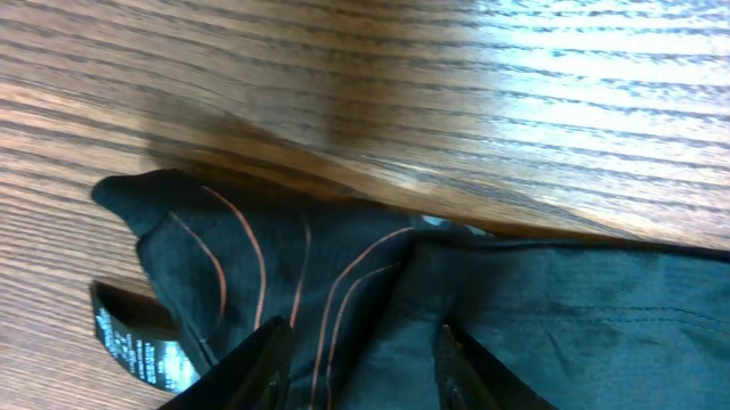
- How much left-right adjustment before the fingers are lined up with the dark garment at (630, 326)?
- 7.7 cm to the right
